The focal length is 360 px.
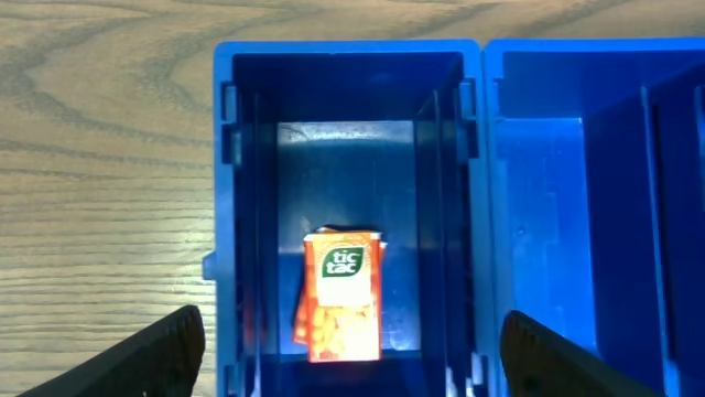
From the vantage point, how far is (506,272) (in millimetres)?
124

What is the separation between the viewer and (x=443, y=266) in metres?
0.159

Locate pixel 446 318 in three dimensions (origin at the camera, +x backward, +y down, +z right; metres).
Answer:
(-0.159, 0.053, 0.045)

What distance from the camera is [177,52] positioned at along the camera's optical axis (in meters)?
0.216

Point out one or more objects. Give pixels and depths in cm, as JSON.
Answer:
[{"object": "orange candy box", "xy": [343, 297], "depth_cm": 15.7}]

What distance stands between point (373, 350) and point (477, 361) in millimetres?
47

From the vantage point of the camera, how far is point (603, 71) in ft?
0.480

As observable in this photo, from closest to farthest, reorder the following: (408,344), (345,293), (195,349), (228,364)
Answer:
1. (195,349)
2. (228,364)
3. (345,293)
4. (408,344)

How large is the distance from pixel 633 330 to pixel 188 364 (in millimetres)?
207

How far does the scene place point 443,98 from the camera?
0.155m

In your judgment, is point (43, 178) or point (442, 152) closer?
point (442, 152)

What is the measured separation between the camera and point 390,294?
0.664 ft

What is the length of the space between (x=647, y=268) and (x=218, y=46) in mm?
215

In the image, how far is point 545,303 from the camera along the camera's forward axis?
20.3 centimetres

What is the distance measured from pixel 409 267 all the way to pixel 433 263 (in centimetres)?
2.8

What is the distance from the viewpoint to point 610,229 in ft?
0.629

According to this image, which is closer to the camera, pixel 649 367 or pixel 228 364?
pixel 228 364

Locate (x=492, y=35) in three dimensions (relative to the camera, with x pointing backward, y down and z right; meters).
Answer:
(-0.217, -0.100, 0.091)
